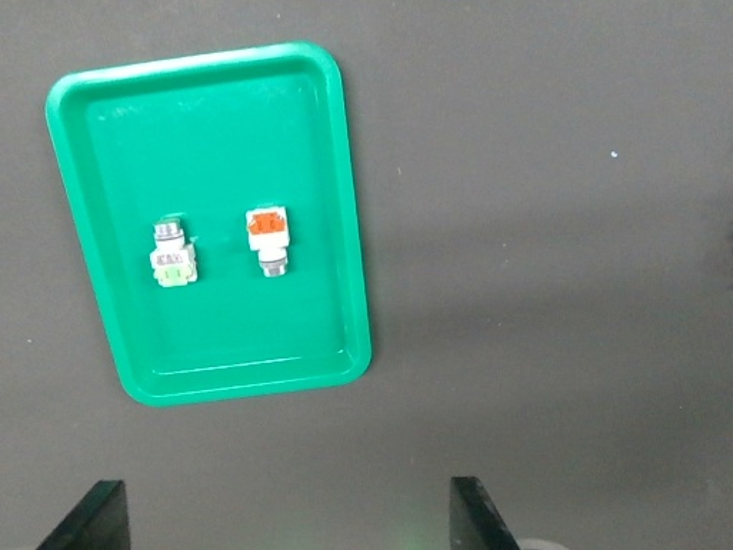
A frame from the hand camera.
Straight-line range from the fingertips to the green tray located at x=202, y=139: 43.6 cm.
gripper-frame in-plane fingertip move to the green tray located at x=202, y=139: Left by 10.8 cm / up by 18.8 cm.
